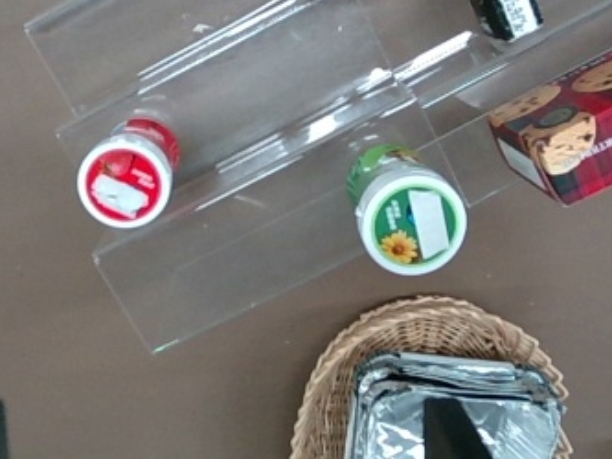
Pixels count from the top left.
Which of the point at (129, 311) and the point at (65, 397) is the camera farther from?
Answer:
the point at (65, 397)
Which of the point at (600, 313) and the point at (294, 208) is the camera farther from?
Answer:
the point at (600, 313)
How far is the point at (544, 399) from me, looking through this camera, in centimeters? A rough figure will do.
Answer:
59 cm
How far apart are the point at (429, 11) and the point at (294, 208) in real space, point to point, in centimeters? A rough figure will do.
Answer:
19 cm
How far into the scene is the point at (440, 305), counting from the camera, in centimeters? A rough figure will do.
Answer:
62 cm
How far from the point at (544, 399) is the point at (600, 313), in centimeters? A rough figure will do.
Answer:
12 cm
